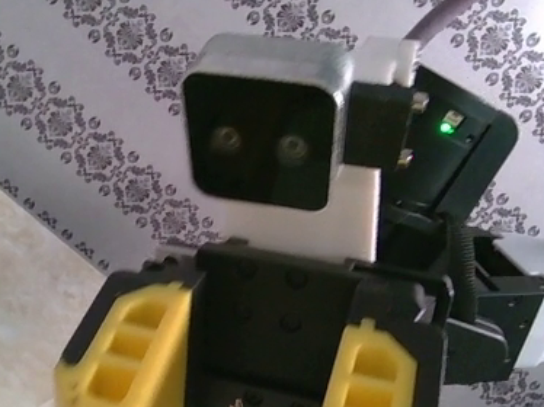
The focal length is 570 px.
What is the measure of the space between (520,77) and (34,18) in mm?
548

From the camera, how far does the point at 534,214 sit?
0.716m

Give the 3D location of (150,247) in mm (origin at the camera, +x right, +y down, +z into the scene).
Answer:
(-155, 57, 718)

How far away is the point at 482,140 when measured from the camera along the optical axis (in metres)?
0.240

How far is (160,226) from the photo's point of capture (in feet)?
2.331

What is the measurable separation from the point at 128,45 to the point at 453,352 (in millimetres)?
528

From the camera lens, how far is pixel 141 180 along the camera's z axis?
696 millimetres

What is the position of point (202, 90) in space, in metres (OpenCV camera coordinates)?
(-0.018, -0.029, 0.151)

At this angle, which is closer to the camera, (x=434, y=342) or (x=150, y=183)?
(x=434, y=342)

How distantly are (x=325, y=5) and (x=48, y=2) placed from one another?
30.5 cm

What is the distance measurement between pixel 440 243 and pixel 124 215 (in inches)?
20.36

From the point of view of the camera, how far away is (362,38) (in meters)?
0.656

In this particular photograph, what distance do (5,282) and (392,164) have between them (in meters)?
0.432

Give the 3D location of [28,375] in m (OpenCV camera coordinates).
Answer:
(-0.190, 0.134, 0.424)

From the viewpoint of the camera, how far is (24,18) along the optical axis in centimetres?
64.5

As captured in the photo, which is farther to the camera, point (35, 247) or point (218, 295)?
point (35, 247)

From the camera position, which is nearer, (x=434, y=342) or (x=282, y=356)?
(x=434, y=342)

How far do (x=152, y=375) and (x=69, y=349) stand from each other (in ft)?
0.077

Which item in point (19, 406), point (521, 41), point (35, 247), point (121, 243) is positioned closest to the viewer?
point (19, 406)

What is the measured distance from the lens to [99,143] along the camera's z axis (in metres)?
0.683

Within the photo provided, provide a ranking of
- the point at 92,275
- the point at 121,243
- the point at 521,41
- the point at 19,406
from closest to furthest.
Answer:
the point at 19,406 < the point at 92,275 < the point at 521,41 < the point at 121,243

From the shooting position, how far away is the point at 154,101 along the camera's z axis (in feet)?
2.203

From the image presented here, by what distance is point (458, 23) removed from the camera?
65.4 cm
